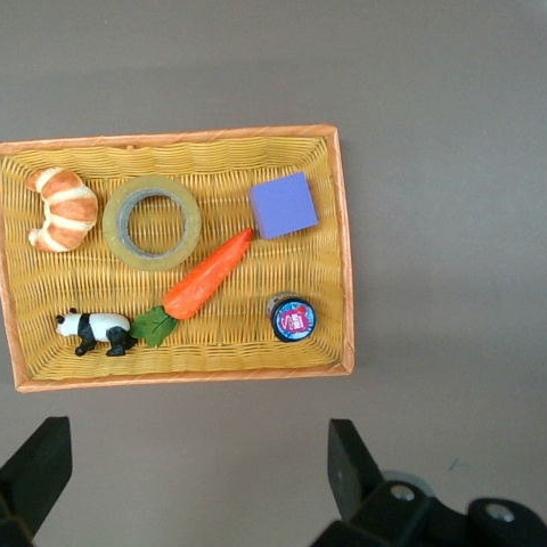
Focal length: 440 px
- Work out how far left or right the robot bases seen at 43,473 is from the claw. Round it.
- 4 centimetres to the left.
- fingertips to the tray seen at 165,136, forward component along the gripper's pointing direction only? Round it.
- 34 centimetres.
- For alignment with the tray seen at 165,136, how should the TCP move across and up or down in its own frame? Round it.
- 6 centimetres to the left, 19 centimetres up.
